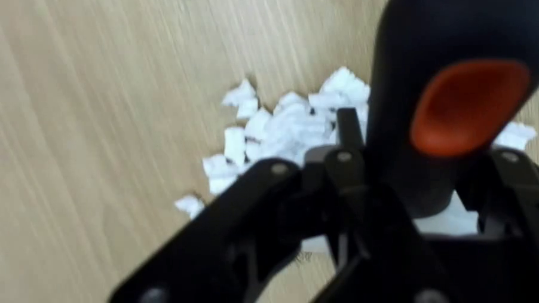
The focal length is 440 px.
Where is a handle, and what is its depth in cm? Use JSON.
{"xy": [473, 30], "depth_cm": 8.0}
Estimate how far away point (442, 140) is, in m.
0.109
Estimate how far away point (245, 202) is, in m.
0.104
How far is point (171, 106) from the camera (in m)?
0.314
